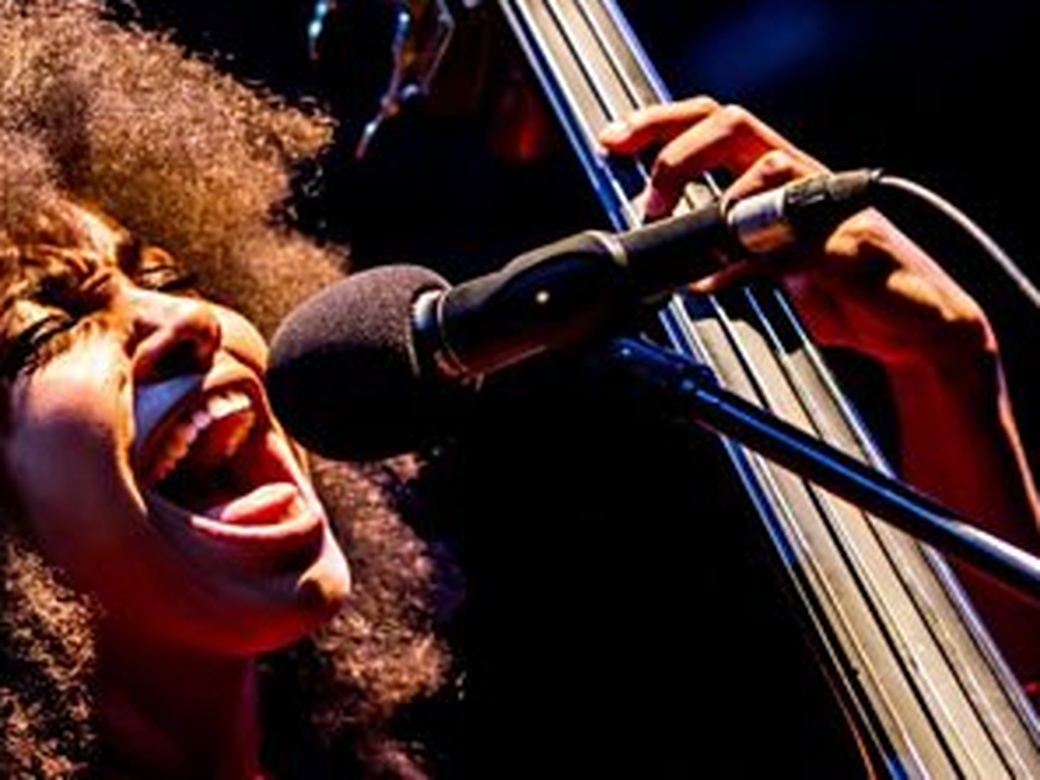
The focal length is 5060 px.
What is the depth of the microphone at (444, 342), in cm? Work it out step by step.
Edges: (311, 450), (873, 172)
Physical size across the view ≈ 19.1 cm
Apparent size = √((873 − 311)² + (450 − 172)²) = 627 px
Depth = focal length × physical size / apparent size = 5060 × 19.1 / 627 = 154.1 cm
